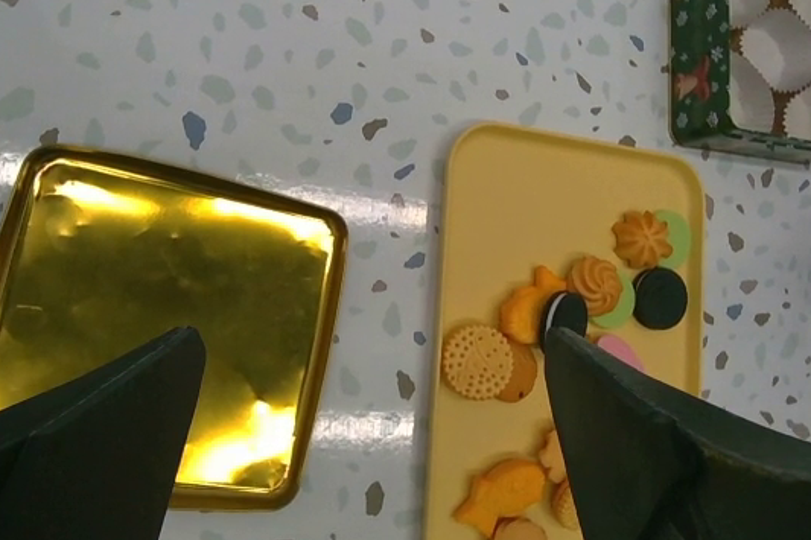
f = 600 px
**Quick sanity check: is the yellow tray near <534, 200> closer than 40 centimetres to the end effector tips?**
yep

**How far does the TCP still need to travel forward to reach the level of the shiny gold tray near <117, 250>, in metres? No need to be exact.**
about 0.13 metres

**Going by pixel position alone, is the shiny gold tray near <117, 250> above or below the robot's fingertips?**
above

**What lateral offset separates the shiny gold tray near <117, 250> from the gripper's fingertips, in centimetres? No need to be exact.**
14 centimetres left

